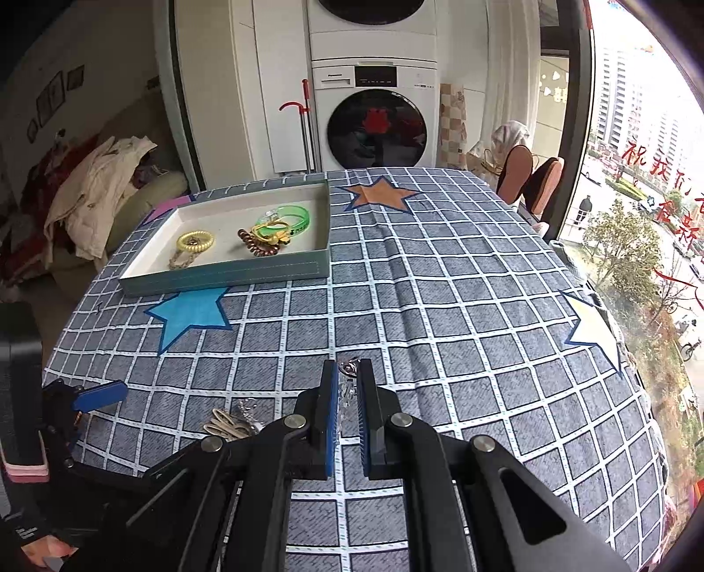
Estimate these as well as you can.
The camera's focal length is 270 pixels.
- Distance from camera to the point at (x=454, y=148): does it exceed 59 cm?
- Yep
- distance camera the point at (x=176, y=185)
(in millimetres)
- 974 mm
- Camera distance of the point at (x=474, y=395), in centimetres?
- 18.3 cm
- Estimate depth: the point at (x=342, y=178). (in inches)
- 19.6 in
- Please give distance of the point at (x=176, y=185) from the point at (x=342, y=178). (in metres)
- 0.940 m
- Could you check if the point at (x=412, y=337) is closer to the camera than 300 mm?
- Yep
